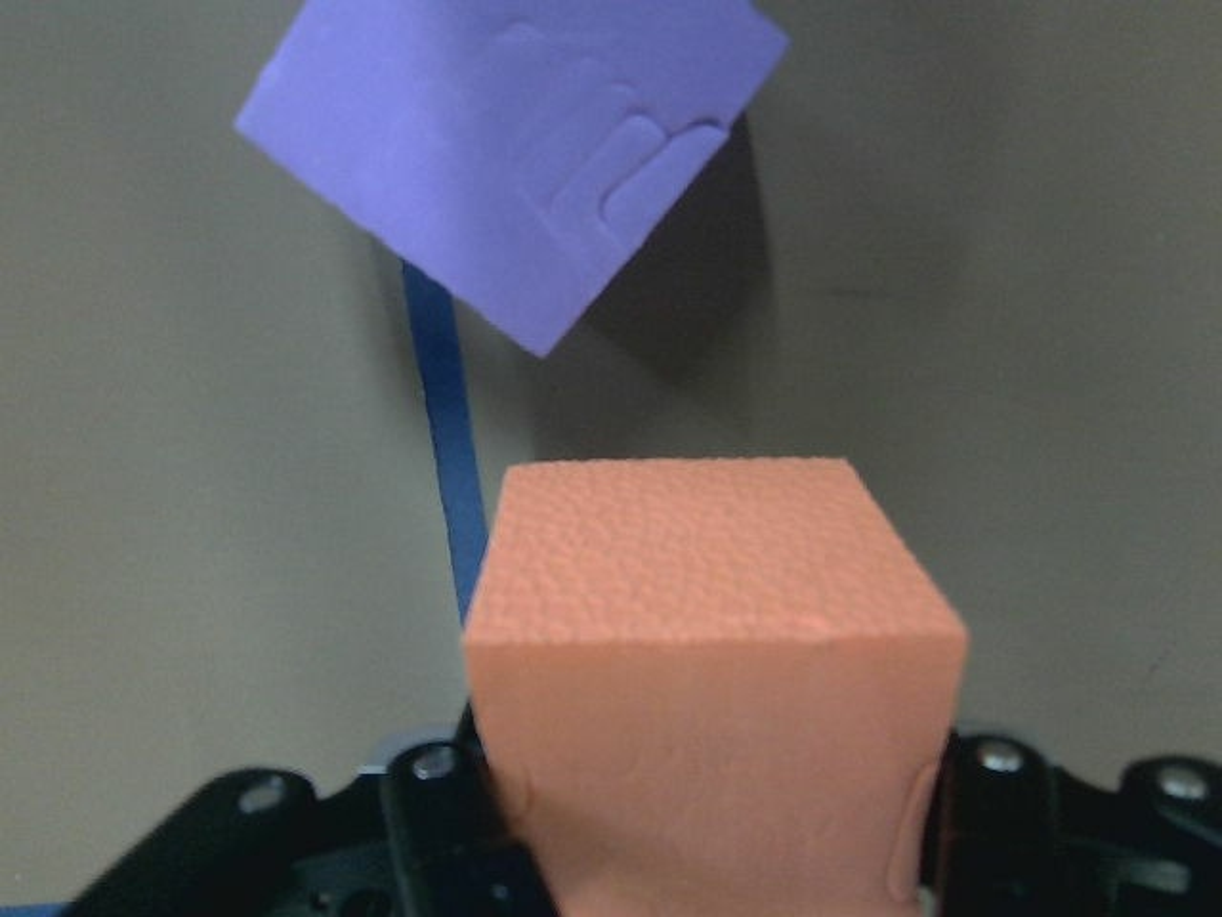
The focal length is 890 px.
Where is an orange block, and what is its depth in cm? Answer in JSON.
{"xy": [715, 654], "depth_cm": 10.5}
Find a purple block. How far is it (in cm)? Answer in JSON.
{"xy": [510, 142], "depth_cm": 13.5}
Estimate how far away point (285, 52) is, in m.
0.131
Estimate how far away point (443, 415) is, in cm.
20.9
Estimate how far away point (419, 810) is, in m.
0.100
